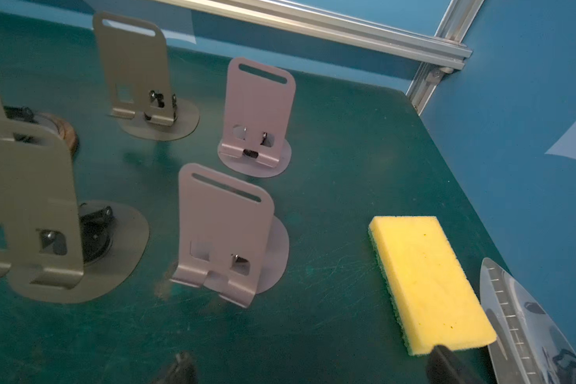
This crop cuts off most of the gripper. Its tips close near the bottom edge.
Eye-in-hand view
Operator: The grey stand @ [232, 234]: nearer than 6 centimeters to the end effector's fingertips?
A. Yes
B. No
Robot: B. No
